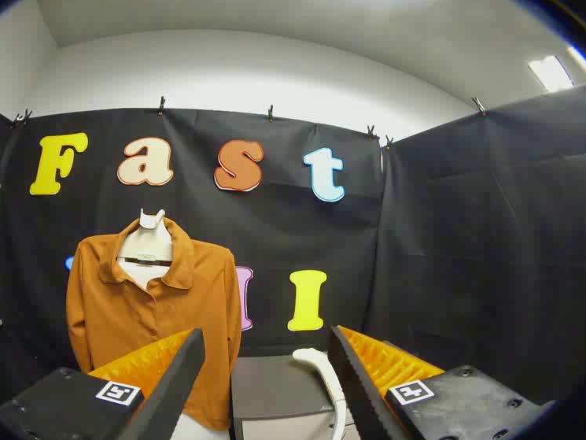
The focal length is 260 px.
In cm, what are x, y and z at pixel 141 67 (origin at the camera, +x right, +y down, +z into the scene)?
(-87.7, -108.1, 108.5)

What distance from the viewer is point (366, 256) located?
1.152 meters

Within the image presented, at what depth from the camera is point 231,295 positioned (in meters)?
0.548

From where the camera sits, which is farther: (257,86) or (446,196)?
(257,86)

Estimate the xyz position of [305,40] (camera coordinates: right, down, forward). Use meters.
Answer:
(0.144, -1.643, 1.570)

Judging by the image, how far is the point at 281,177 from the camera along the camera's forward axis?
40.94 inches

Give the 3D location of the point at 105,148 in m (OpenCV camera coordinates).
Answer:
(-0.759, -0.349, 0.811)

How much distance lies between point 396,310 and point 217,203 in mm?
936

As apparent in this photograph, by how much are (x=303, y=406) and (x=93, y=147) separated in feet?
4.030

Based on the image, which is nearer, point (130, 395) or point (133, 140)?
point (130, 395)

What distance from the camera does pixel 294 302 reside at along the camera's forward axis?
1010 mm

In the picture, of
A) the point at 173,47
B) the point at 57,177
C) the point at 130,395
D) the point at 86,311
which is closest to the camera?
the point at 130,395

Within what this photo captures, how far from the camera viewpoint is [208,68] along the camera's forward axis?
1.225 metres

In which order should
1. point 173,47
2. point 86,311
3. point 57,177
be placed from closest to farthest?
point 86,311 < point 57,177 < point 173,47

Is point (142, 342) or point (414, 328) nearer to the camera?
point (142, 342)

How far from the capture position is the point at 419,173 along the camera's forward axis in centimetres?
106.5

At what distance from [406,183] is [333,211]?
395mm

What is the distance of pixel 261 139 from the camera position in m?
1.046

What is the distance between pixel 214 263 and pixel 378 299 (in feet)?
2.808

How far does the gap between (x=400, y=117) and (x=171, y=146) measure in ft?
5.143

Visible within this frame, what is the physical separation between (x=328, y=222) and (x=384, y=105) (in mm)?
1219

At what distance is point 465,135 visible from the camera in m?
0.856

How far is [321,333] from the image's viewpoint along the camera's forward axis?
3.402ft
